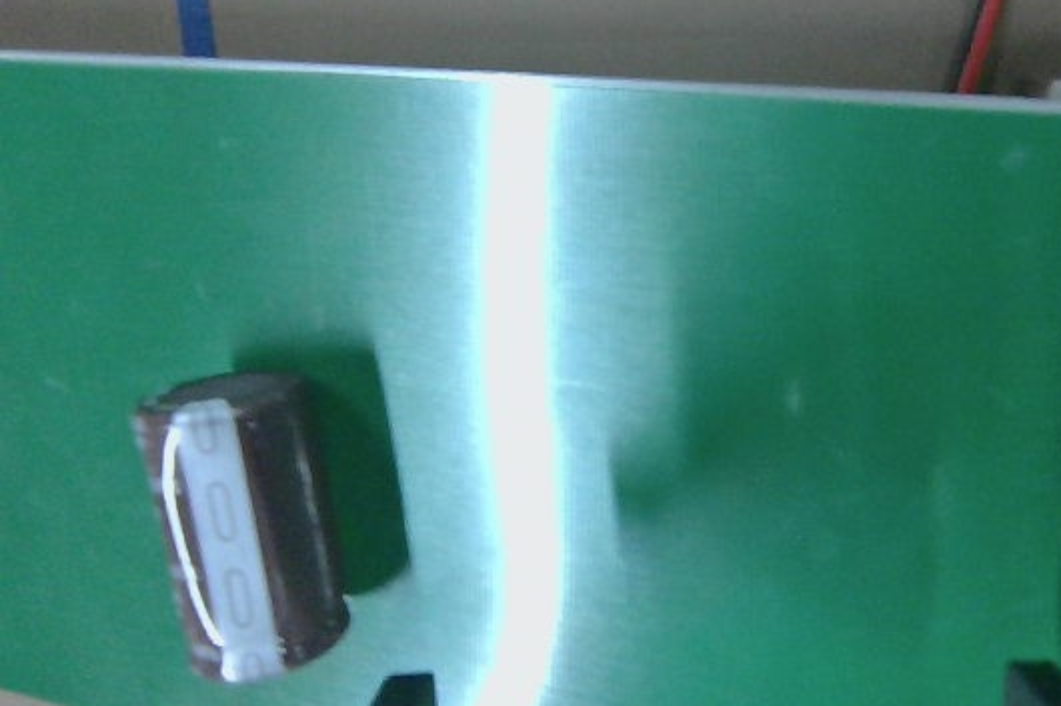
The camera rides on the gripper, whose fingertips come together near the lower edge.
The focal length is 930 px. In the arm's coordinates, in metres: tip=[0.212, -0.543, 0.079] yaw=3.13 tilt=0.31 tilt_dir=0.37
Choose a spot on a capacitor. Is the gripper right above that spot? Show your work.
Capacitor: at (225, 443)
Where the gripper would land: (731, 643)
Offset right in the image ≈ -0.087 m
Offset up in the image ≈ 0.040 m
Image right, in the arm's axes = (cos(yaw), sin(yaw)) = (cos(3.13), sin(3.13)) = (-1.000, 0.012)
Image up, in the arm's axes = (-sin(yaw), cos(yaw)) = (-0.012, -1.000)
Move = offset right × image right + offset up × image up = -0.087 × (-1.000, 0.012) + 0.040 × (-0.012, -1.000) = (0.087, -0.041) m
Goal = tip + move = (0.212, -0.543) + (0.087, -0.041) = (0.299, -0.584) m
Distance to move = √(0.087² + (-0.041)²) = 0.096 m
Lined up (within 0.02 m)? 0.096 ≥ 0.02, so no
